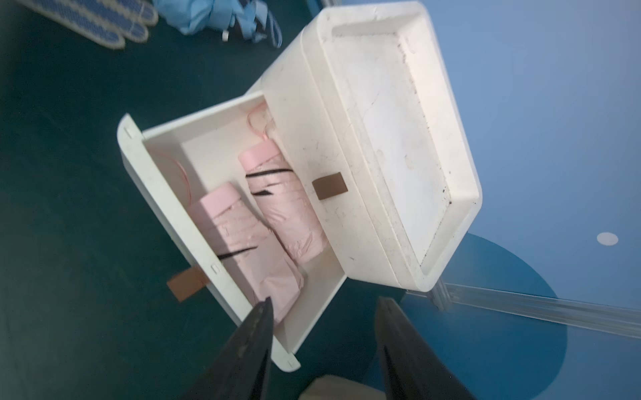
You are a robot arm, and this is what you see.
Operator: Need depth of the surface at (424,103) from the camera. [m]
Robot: 0.33 m
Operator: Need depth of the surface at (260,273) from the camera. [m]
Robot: 0.26 m
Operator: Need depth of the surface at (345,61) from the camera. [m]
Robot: 0.22 m
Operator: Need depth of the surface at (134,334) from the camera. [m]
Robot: 0.27 m
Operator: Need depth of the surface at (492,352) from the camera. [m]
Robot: 0.49 m
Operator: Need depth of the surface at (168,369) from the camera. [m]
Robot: 0.28 m
